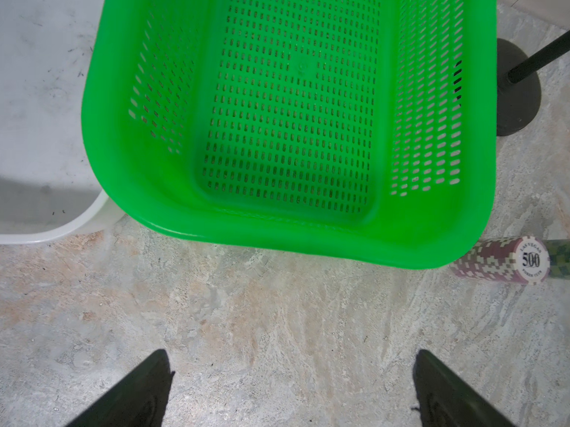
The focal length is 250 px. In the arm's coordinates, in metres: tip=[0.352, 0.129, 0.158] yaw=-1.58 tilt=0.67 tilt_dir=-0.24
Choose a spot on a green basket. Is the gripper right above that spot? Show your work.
Green basket: pixel (327, 237)
Going straight down, the gripper lands at: (261, 306)
Gap right in the picture ≈ 0.033 m
Gap up in the picture ≈ 0.050 m
Picture right, in the arm's axes = (cos(yaw), sin(yaw)) = (cos(-1.58), sin(-1.58)) = (-0.009, -1.000)
Picture up, in the arm's axes = (-sin(yaw), cos(yaw)) = (1.000, -0.009)
Move = gap right · picture right + gap up · picture up = 0.033 · (-0.009, -1.000) + 0.050 · (1.000, -0.009) = (0.050, -0.033) m
Target = tip + move = (0.352, 0.129) + (0.050, -0.033) = (0.402, 0.096) m
Length of the move = √(0.050² + (-0.033)²) = 0.060 m
Lined up (within 0.02 m)? 0.060 ≥ 0.02, so no
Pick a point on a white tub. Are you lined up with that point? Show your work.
White tub: pixel (2, 99)
Going straight down, the gripper lands at: (261, 306)
Gap right in the picture ≈ -0.226 m
Gap up in the picture ≈ 0.163 m
Picture right, in the arm's axes = (cos(yaw), sin(yaw)) = (cos(-1.58), sin(-1.58)) = (-0.009, -1.000)
Picture up, in the arm's axes = (-sin(yaw), cos(yaw)) = (1.000, -0.009)
Move = gap right · picture right + gap up · picture up = -0.226 · (-0.009, -1.000) + 0.163 · (1.000, -0.009) = (0.165, 0.225) m
Target = tip + move = (0.352, 0.129) + (0.165, 0.225) = (0.517, 0.354) m
Length of the move = √(0.165² + 0.225²) = 0.279 m
Lined up (within 0.02 m)? 0.279 ≥ 0.02, so no
